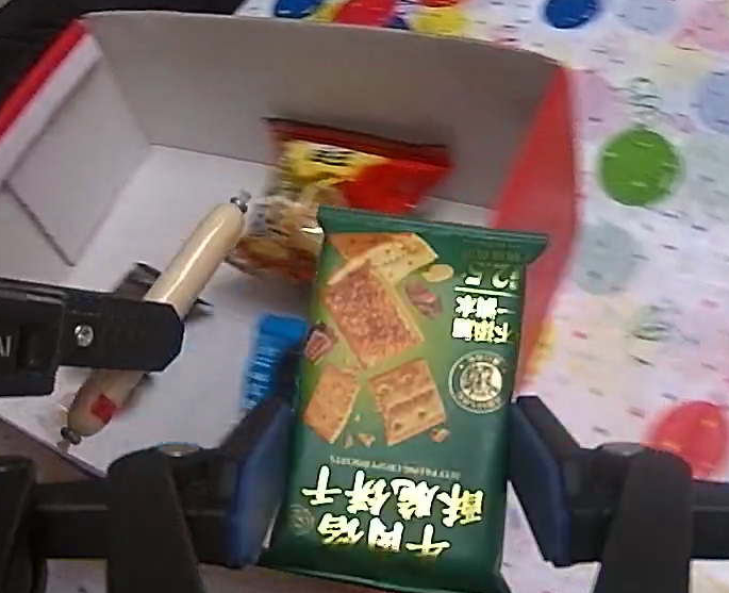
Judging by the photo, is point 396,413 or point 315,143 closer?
point 396,413

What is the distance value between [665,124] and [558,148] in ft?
0.44

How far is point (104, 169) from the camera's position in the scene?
46.0 cm

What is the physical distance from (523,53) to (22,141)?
0.26 meters

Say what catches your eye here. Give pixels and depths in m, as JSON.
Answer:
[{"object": "green cracker packet", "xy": [409, 389], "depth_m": 0.149}]

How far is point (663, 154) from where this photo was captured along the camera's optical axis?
394 mm

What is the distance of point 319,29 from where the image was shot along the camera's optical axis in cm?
35.0

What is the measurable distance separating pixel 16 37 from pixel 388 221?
0.55 m

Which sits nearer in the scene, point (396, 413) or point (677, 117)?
point (396, 413)

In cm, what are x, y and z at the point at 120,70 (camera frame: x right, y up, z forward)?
(-14.5, 13.1, 43.9)

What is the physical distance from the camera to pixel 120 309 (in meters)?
0.18

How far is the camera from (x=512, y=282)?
0.16 metres

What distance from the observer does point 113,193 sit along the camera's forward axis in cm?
47.2

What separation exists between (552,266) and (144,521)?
0.30 metres

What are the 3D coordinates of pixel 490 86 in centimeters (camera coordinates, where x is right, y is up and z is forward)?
(5.4, 9.0, 32.9)

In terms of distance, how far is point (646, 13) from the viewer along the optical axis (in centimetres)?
45.4

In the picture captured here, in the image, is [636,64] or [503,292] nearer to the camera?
[503,292]

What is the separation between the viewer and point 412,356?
0.15 metres
